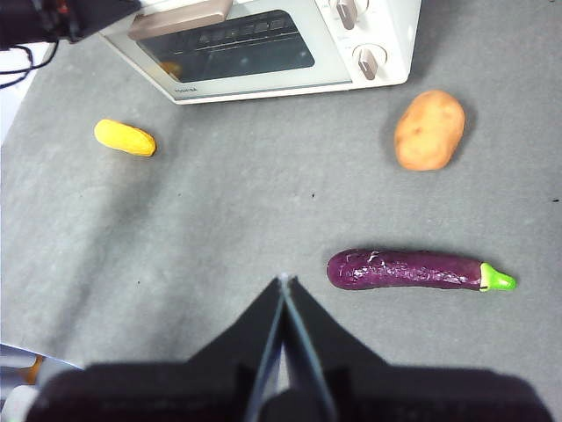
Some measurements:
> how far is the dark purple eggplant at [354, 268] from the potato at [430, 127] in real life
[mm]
161mm
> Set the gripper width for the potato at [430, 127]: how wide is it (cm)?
6.2cm
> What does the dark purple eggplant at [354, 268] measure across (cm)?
3.2cm
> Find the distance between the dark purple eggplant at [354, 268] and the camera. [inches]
15.5in
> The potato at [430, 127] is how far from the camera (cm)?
39.9cm
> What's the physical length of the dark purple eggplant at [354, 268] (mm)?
158mm
